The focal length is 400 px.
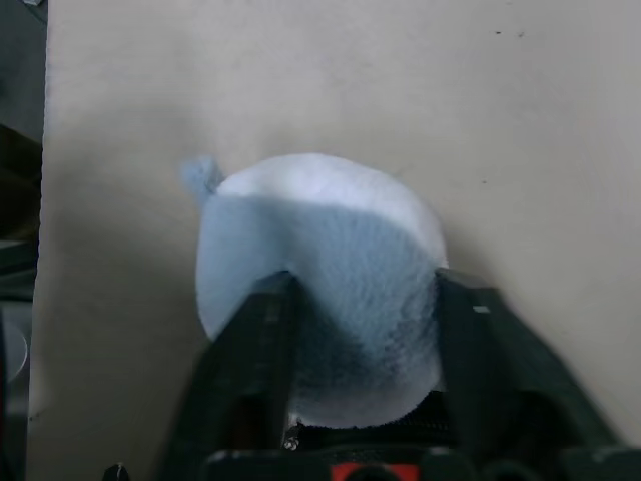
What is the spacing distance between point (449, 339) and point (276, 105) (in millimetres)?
140

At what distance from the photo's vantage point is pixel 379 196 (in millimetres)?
88

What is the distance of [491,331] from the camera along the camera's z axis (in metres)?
0.07

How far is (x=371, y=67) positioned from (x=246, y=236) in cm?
12.9

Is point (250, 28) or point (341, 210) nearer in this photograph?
point (341, 210)

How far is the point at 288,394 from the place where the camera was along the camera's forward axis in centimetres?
8.1

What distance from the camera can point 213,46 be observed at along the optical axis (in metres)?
0.20

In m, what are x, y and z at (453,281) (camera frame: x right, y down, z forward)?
(0.029, 0.008, 0.082)

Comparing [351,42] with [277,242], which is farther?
[351,42]

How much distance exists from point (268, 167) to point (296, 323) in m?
0.04

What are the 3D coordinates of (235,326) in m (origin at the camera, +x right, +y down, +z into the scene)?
(-0.014, 0.015, 0.071)

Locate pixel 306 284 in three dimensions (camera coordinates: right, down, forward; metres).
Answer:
(-0.002, 0.010, 0.089)

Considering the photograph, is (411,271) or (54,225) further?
(54,225)

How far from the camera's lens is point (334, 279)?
87 millimetres

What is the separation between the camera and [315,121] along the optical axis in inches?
7.09

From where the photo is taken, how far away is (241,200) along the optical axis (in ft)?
0.31

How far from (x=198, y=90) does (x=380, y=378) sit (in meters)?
0.17

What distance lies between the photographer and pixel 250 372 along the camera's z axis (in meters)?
0.06

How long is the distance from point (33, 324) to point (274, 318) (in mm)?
152

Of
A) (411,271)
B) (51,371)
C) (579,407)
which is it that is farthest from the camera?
(51,371)

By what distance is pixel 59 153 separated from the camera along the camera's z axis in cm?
19.4

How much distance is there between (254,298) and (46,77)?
0.21 meters

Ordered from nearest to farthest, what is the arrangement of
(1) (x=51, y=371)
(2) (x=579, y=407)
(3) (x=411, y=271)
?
(2) (x=579, y=407) → (3) (x=411, y=271) → (1) (x=51, y=371)
